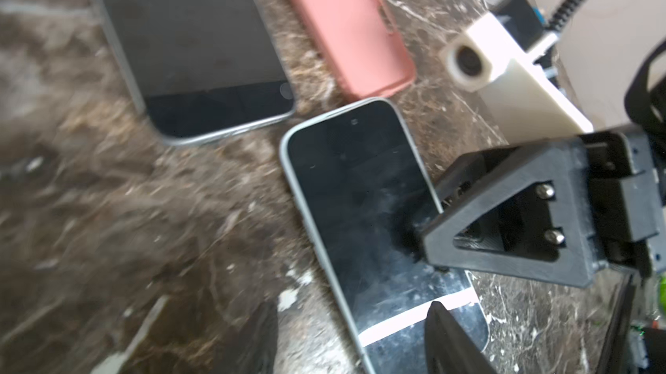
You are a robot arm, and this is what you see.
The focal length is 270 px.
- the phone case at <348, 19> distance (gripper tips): 0.181 m
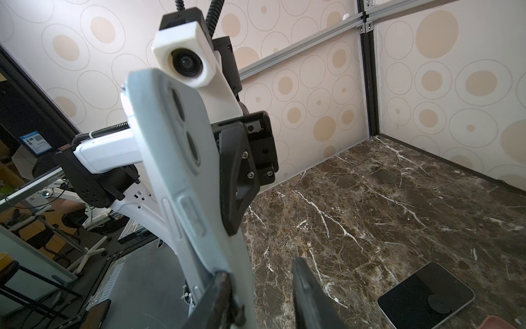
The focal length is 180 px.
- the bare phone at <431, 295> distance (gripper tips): 0.430 m
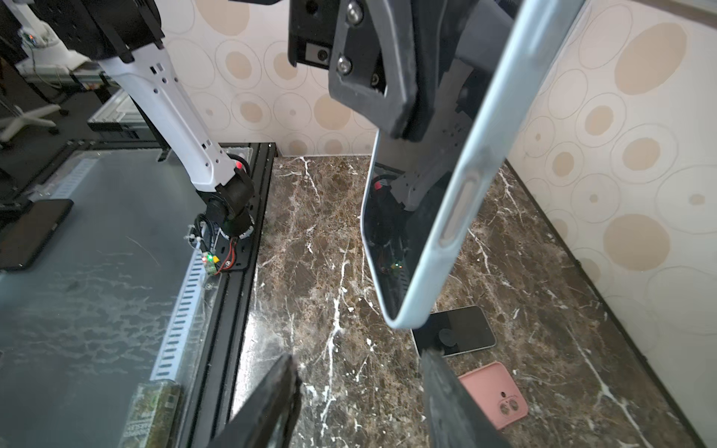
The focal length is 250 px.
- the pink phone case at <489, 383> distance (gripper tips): 0.432 m
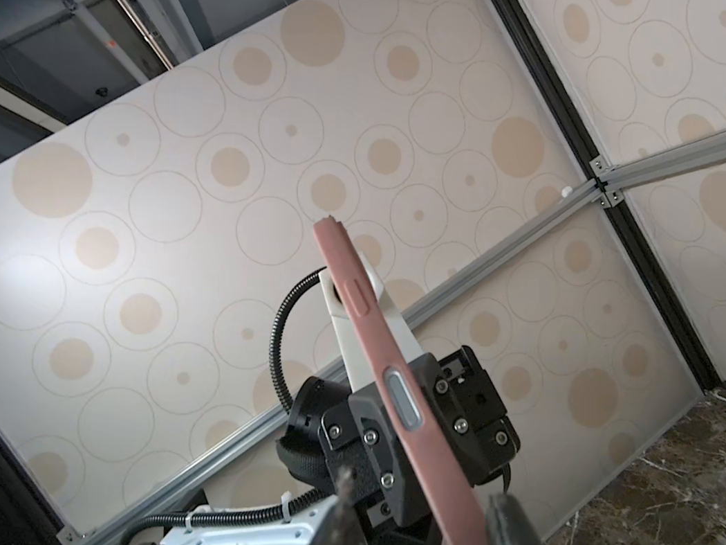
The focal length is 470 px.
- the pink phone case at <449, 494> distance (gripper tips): 0.021 m
